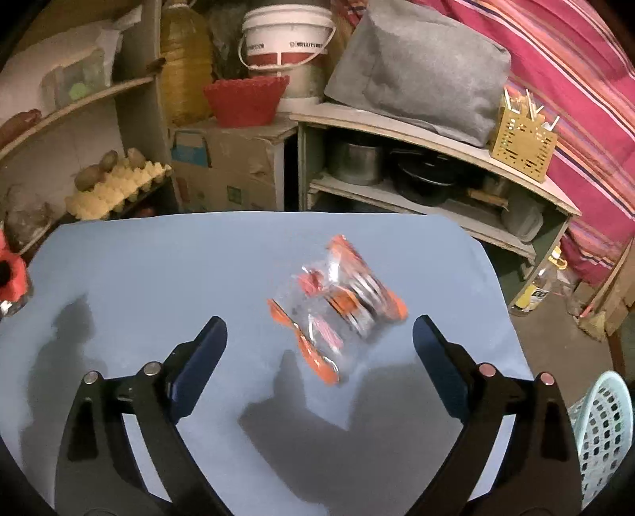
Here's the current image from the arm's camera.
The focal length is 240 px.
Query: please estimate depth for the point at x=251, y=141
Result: about 0.461 m
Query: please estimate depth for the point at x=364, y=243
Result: about 0.263 m
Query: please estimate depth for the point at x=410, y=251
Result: about 0.258 m
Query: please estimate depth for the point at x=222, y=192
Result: about 0.578 m
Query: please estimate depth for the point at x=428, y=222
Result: about 0.300 m
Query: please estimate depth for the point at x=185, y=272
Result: about 0.218 m
